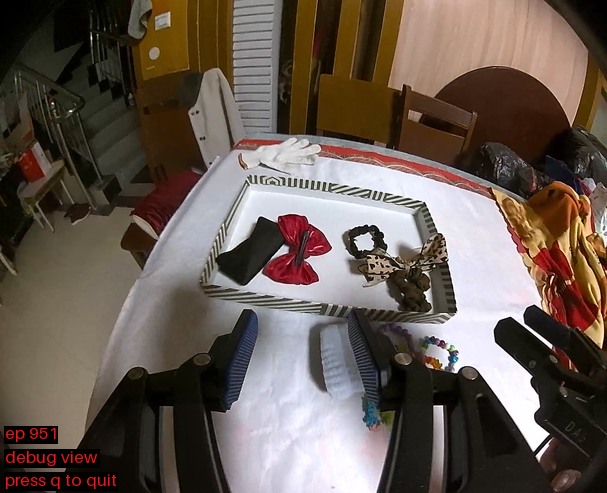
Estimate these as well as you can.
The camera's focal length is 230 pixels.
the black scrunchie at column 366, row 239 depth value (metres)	0.365
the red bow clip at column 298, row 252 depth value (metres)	0.311
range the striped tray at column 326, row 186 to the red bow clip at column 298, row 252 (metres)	0.152
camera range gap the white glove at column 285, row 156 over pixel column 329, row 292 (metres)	0.195
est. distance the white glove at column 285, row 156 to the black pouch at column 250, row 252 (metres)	0.301
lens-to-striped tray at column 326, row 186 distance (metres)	0.396
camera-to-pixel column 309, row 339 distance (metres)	0.263
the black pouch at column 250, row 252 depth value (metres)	0.297
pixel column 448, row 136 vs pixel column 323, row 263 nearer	pixel column 323, row 263
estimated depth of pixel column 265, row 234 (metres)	0.316
